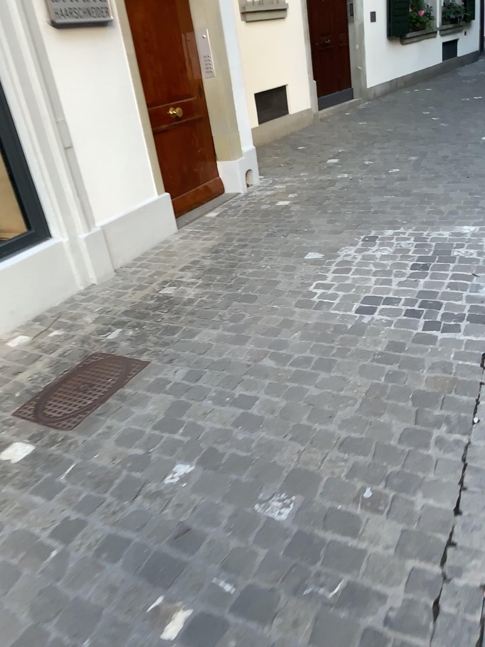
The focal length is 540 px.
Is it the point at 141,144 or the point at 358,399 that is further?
the point at 141,144

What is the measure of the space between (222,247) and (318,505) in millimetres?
2403

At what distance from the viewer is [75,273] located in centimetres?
341

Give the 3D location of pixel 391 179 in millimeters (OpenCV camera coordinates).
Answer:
(1296, -1181, 4652)

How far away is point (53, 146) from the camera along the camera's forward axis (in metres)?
3.17

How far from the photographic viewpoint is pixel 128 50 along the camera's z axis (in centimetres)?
364

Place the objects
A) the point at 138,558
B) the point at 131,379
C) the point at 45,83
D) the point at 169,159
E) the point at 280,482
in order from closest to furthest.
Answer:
the point at 138,558 → the point at 280,482 → the point at 131,379 → the point at 45,83 → the point at 169,159

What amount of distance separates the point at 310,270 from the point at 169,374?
1194 millimetres

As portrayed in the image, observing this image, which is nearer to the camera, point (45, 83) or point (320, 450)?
point (320, 450)

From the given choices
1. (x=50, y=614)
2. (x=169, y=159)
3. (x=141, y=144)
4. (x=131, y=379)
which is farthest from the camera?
(x=169, y=159)

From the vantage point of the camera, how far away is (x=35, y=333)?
9.63 feet

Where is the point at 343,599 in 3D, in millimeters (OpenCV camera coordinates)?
(253, 699, 1335)

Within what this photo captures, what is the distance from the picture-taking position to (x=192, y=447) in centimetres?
194

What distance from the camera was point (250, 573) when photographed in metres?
1.44

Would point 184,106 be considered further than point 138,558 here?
Yes

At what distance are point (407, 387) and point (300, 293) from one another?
99 centimetres

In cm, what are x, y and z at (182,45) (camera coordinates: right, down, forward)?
(-48, -218, 435)

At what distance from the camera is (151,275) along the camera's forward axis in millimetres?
3479

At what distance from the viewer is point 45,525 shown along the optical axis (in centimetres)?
170

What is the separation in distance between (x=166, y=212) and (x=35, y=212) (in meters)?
1.14

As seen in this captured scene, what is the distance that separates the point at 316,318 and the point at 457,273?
2.77 ft

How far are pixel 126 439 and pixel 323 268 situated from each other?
5.43 feet

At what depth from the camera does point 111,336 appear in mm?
2797
